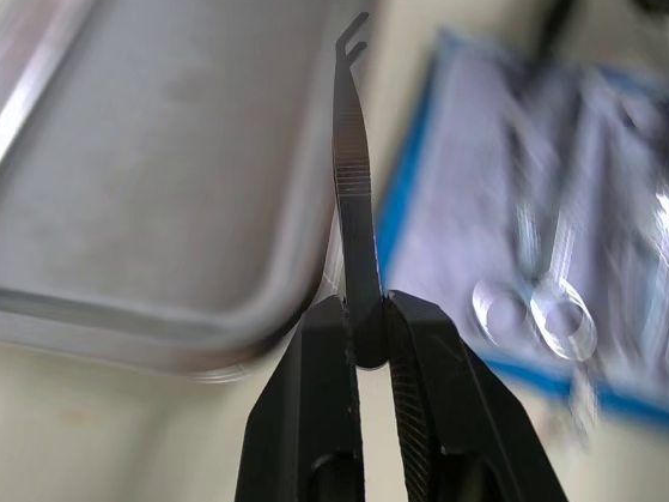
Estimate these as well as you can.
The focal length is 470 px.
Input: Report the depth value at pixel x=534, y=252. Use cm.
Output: 19.4
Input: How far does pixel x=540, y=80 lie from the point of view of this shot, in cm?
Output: 22.8
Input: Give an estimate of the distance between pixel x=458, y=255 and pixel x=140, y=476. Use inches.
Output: 5.9
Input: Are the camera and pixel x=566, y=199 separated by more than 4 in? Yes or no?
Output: yes
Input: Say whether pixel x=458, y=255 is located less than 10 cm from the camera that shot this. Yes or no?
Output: no
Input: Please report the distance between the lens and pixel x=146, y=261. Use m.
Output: 0.215
